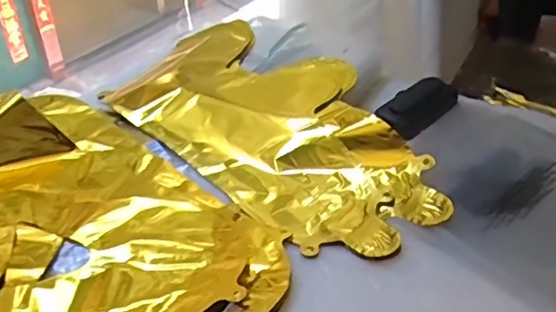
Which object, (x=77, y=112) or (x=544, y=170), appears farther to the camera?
(x=77, y=112)

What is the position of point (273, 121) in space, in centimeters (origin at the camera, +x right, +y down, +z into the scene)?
(-0.4, -3.5, 59.6)

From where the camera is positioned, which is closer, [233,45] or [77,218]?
[77,218]

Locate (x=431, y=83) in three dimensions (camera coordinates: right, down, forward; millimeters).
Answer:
(176, -82, 671)

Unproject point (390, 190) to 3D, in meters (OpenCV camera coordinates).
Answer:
(0.101, 0.031, 0.528)

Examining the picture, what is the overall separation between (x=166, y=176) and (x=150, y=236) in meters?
0.081

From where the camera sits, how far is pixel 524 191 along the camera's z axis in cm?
52.3

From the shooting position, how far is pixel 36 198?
20.65 inches

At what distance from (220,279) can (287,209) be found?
0.104 m

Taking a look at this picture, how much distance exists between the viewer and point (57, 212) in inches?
20.15

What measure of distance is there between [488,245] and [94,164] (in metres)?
0.368

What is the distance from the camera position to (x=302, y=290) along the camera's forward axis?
44.2 cm

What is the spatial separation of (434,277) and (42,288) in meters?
0.303

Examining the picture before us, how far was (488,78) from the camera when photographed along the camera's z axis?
0.873 meters

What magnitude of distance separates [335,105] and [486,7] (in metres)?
0.789

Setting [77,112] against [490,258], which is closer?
[490,258]

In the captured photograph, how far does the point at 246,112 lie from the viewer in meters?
0.611

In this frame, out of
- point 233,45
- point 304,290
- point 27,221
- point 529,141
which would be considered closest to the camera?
point 304,290

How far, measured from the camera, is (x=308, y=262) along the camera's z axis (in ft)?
1.555

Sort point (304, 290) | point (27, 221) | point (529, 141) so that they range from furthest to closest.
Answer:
point (529, 141)
point (27, 221)
point (304, 290)

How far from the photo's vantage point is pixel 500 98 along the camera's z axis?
0.860 meters

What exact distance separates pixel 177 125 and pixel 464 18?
671 mm

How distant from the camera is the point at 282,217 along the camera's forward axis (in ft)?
1.702
